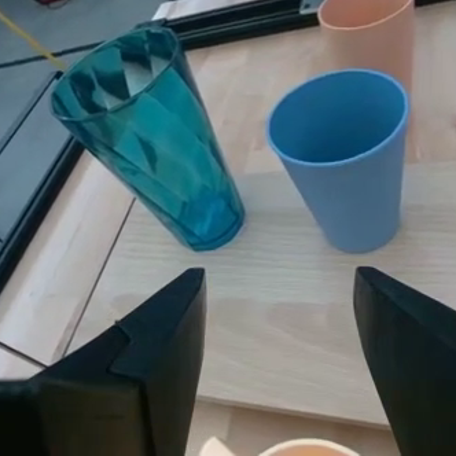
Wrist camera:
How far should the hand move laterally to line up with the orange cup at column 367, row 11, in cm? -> Best guess: 10.1 centimeters right.
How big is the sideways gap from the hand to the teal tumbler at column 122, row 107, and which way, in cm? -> Should be 7.5 centimeters left.
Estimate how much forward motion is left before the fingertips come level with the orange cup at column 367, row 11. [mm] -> Around 334 millimeters to go.
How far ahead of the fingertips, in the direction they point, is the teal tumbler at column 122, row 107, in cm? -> 15.2 centimeters ahead.
